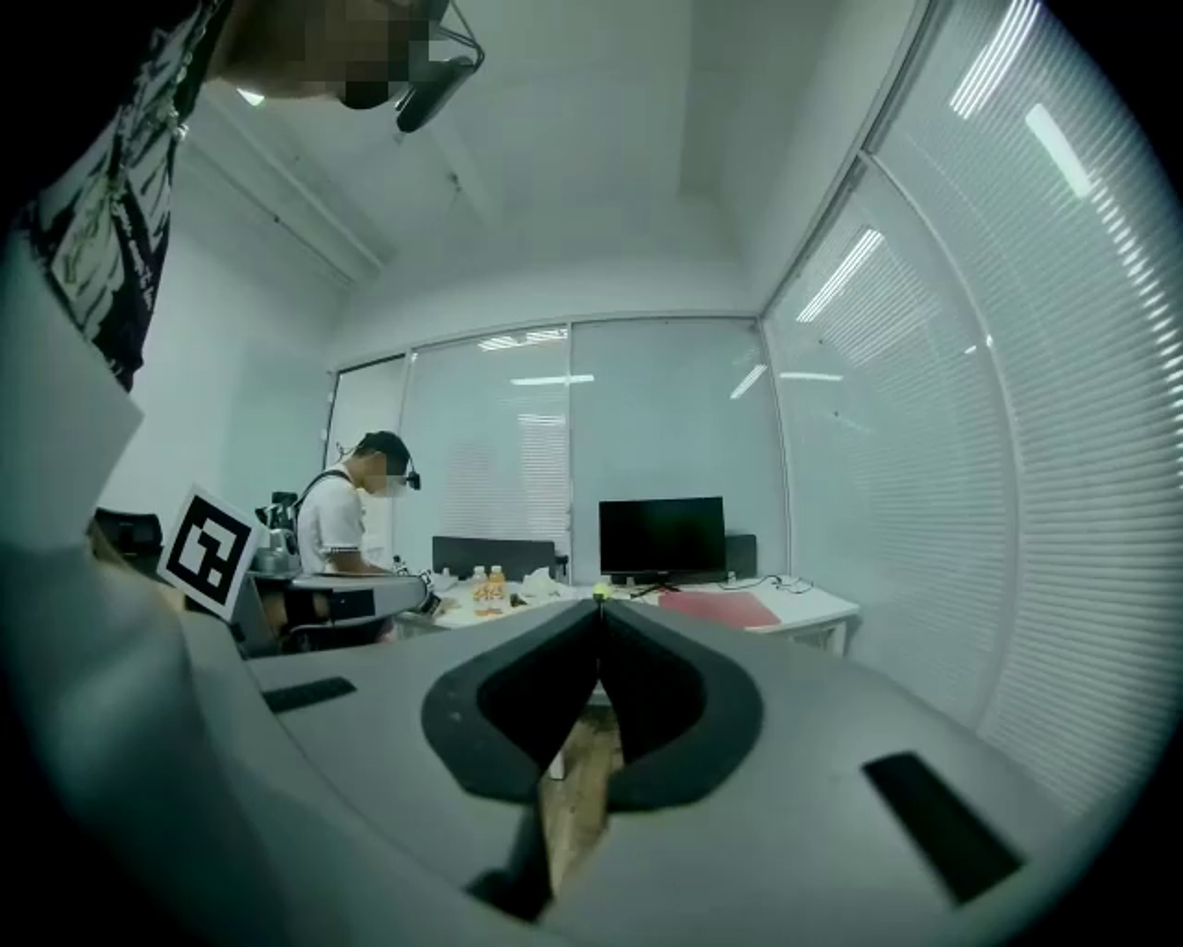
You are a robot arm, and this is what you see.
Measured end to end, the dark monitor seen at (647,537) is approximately 0.61m.
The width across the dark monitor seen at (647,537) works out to 0.37m.
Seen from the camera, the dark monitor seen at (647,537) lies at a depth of 1.36m.
